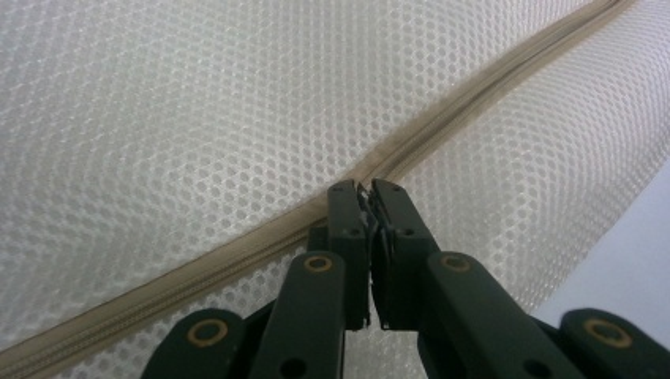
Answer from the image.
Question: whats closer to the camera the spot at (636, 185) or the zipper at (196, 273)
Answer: zipper at (196, 273)

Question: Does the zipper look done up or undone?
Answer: Done up

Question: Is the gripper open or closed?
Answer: Closed or nearly closed

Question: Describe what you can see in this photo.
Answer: A black gripper with brass-coloured rings at its joints reaches in from the bottom of the view. Its fingertips are at a beige zipper that runs diagonally across white mesh fabric. A plain pale surface shows at the right.

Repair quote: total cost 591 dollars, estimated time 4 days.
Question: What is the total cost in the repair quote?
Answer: 591 dollars

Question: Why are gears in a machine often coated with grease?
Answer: Grease reduces friction and wear between the gear teeth as they move.

